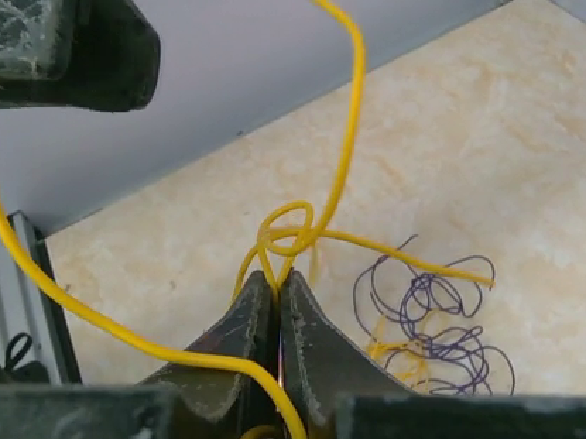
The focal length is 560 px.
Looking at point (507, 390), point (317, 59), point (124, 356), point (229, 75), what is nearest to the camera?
point (507, 390)

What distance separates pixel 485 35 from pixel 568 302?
1.229 feet

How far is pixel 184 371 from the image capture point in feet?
0.27

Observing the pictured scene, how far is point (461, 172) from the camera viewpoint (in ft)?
1.93

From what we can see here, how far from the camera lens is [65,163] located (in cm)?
65.4

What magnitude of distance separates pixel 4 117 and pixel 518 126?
556 millimetres

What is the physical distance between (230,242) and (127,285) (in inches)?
4.63

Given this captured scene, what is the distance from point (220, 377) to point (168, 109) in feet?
2.05

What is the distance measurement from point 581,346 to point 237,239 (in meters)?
0.34

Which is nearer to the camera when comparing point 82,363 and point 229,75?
point 82,363

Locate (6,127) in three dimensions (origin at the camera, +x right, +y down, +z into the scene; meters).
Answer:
(-0.308, -0.099, 0.588)

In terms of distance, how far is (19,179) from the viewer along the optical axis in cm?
64.0

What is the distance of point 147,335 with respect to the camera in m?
0.55

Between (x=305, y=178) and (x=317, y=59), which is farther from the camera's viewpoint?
(x=317, y=59)

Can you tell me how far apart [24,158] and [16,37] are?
61.7 cm

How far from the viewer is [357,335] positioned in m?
0.51

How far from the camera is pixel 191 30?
60.7 centimetres

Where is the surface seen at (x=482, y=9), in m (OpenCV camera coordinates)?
(0.273, -0.304, 0.788)

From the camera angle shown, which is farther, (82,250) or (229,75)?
(229,75)

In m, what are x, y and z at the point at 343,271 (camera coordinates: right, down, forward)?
(0.050, 0.051, 0.546)

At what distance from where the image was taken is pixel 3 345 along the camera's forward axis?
56.5 centimetres

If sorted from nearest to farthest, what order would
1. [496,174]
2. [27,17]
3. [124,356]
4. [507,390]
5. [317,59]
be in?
[27,17] → [507,390] → [124,356] → [496,174] → [317,59]

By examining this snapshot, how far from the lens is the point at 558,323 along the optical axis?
18.83 inches
